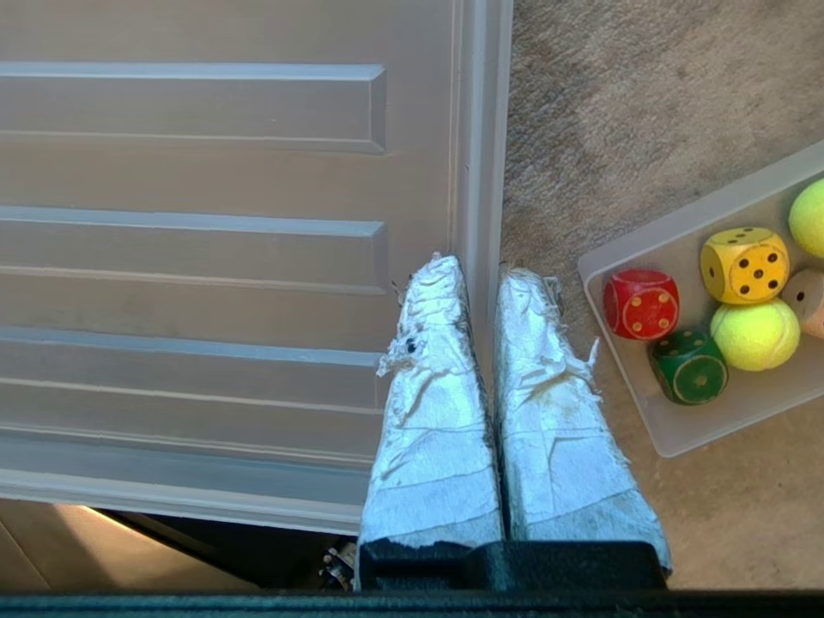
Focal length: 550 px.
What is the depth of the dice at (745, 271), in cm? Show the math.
Actual size ≈ 6.2 cm
Edge pixels: (745, 227), (745, 304)
Size in pixels = 304 − 227 = 77 px
Distance = focal length × actual size ÷ size in pixels = 550 × 6.2 ÷ 77 = 44.3 cm
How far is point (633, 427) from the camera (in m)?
0.525
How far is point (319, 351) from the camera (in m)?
0.265
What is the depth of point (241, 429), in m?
0.283
